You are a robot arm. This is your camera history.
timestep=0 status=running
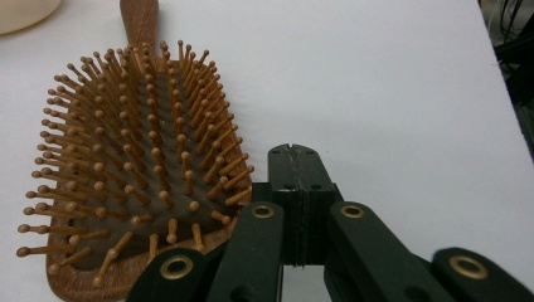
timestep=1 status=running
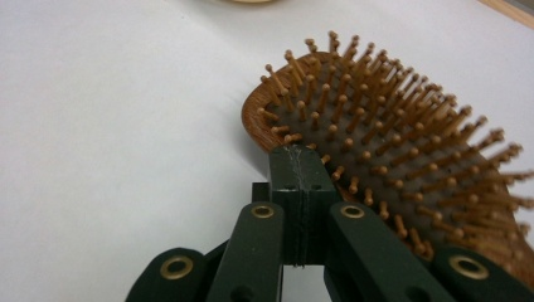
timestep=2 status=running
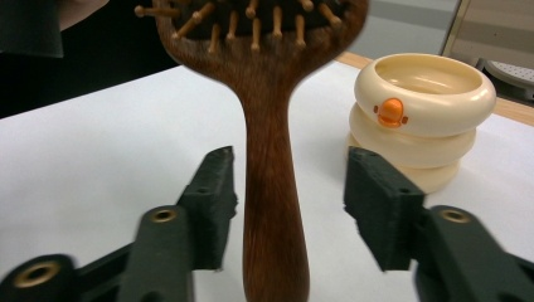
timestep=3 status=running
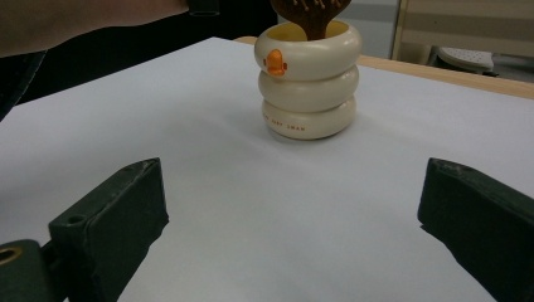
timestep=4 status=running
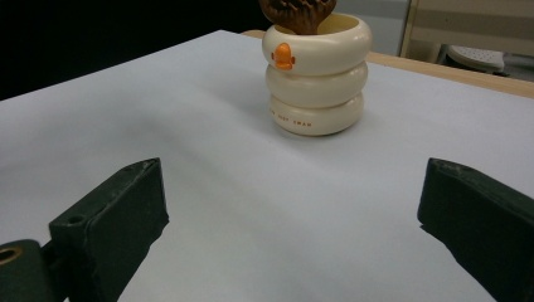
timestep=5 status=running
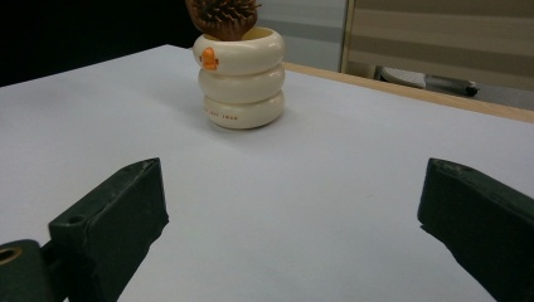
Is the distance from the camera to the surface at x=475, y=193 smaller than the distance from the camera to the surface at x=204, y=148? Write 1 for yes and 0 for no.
1
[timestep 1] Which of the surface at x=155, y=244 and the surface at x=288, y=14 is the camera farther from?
surface at x=288, y=14
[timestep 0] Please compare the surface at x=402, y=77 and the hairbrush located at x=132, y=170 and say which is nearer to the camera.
hairbrush located at x=132, y=170
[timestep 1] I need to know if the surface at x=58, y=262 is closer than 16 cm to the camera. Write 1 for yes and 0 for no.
1
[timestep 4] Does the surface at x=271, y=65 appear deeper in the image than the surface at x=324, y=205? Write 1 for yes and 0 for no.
1
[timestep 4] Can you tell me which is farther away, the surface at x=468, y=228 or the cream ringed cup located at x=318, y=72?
cream ringed cup located at x=318, y=72
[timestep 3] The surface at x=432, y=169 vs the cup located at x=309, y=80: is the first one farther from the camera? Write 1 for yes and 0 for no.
0
